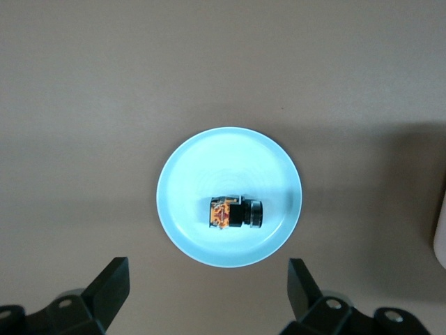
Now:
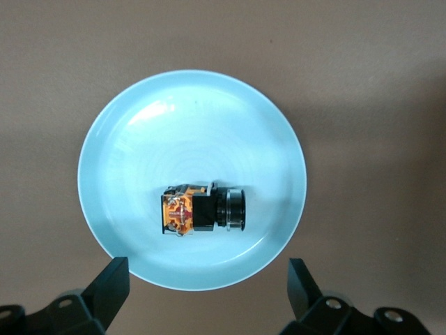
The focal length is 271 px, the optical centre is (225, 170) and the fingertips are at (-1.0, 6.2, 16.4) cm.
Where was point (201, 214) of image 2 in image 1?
[234, 215]
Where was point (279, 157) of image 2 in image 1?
[284, 180]
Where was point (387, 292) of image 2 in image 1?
[356, 277]
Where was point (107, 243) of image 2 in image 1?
[171, 233]
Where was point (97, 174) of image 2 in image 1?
[167, 189]
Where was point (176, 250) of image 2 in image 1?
[217, 239]
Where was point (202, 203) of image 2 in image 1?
[235, 209]
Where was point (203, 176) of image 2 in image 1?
[234, 191]
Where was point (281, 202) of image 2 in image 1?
[285, 210]
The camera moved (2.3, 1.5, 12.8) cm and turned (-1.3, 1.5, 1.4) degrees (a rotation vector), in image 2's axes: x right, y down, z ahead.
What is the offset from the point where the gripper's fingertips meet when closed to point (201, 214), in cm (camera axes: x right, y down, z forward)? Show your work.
Same point in image 1: (234, 215)
Lens distortion: small
Without the rotation = (234, 215) rotated by (1.3, -1.5, -1.4) degrees = (228, 209)
Shift in x = 228 - 201 = 27 px
Pixels from centre = 228 - 225 = 3 px
Depth = (focal length × move right - pixels from centre × move ahead) / shift = (271 × 2.3 - 3 × 12.8) / 27 = (623.3 - 38.4) / 27 = 584.9 / 27 = 21.7 cm
Right of the camera = (x - centre x) × depth / focal length = (201 - 225) × 21.7 / 271 = -1.9 cm
Down from the camera = (y - centre y) × depth / focal length = (214 - 170) × 21.7 / 271 = 3.5 cm
Offset = (right, down, depth) - fingertips = (-1.9, 3.5, 21.7) - (-1.0, 6.2, 16.4) = (-0.9, -2.7, 5.3) cm
Between the fingers? no
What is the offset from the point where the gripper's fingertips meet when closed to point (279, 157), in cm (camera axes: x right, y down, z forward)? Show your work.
Same point in image 1: (284, 180)
Lens distortion: small, but the point shifts too little to triangulate reliably
Depth ≈ 23.0 cm
Right of the camera = (x - centre x) × depth / focal length = (279 - 225) × 23.0 / 271 = 4.6 cm
Down from the camera = (y - centre y) × depth / focal length = (157 - 170) × 23.0 / 271 = -1.1 cm
Offset = (right, down, depth) - fingertips = (4.6, -1.1, 23.0) - (-1.0, 6.2, 16.4) = (5.6, -7.3, 6.6) cm
Between the fingers? no
